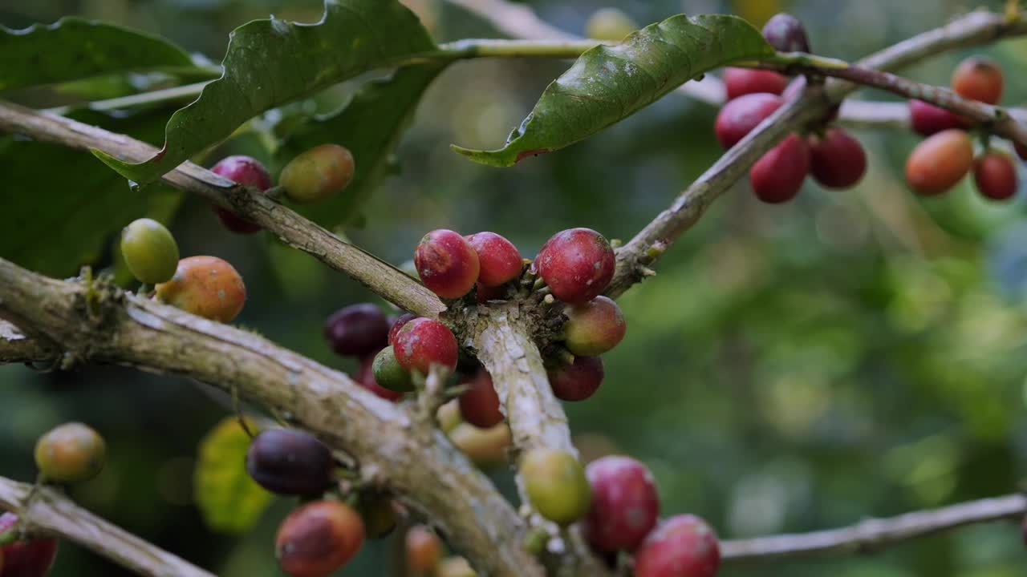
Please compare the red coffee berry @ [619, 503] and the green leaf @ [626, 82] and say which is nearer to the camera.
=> The red coffee berry
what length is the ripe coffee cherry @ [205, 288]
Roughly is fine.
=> Approximately 15 mm
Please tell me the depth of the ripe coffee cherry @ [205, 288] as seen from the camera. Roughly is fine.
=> Approximately 243 mm
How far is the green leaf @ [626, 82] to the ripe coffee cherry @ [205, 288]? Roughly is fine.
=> Approximately 82 mm
